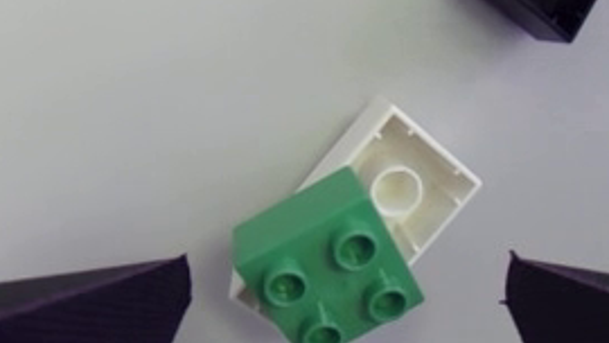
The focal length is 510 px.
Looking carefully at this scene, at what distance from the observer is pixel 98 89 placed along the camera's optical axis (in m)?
0.133

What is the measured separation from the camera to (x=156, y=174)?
0.462 feet

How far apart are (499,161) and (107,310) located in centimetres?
11.6

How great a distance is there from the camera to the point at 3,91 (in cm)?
13.1

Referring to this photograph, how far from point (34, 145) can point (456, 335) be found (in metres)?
0.147

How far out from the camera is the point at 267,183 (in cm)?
14.3

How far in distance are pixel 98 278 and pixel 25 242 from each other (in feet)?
0.269

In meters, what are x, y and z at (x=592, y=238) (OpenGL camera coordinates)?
(0.098, -0.024, -0.156)

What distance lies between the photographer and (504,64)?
0.451 ft

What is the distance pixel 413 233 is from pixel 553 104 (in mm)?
61

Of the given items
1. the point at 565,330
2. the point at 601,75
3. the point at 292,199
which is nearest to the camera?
the point at 565,330

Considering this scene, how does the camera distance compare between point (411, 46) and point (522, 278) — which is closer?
point (522, 278)

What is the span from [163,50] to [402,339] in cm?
11.6

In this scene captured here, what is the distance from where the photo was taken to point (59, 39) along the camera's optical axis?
0.422 feet

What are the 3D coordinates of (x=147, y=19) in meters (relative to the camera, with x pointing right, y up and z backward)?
(-0.043, 0.040, -0.129)

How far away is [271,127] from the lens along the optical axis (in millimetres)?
139

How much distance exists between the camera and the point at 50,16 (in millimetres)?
127

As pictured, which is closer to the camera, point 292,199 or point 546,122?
point 292,199

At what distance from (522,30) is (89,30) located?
0.123m

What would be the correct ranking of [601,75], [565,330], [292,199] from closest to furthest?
[565,330] < [292,199] < [601,75]

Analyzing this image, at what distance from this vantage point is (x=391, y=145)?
0.122 m

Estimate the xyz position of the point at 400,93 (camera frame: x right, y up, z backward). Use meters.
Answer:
(0.026, 0.021, -0.138)
